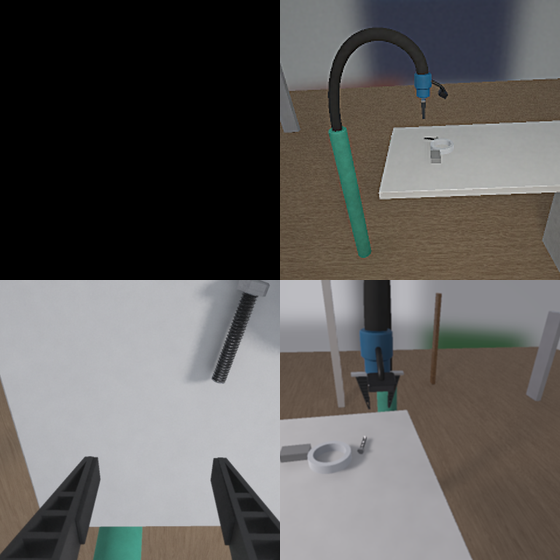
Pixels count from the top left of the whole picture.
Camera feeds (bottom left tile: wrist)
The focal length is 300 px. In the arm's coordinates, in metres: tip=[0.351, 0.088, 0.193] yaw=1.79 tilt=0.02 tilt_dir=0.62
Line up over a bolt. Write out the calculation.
Bolt: at (238, 326)
Spot straight below the gripper: (155, 374)
Error right in the picture ≈ 0.049 m
Error up in the picture ≈ 0.036 m
Picture right, in the arm's axes = (cos(yaw), sin(yaw)) = (cos(1.79), sin(1.79)) = (-0.217, 0.976)
Picture up, in the arm's axes = (-sin(yaw), cos(yaw)) = (-0.976, -0.217)
Move = error right × picture right + error up × picture up = 0.049 × (-0.217, 0.976) + 0.036 × (-0.976, -0.217) = (-0.046, 0.040) m
Target = tip + move = (0.351, 0.088) + (-0.046, 0.040) = (0.305, 0.128) m
Length of the move = √((-0.046)² + 0.040²) = 0.061 m
Lined up before the move (within 0.02 m)? 0.061 ≥ 0.02, so no
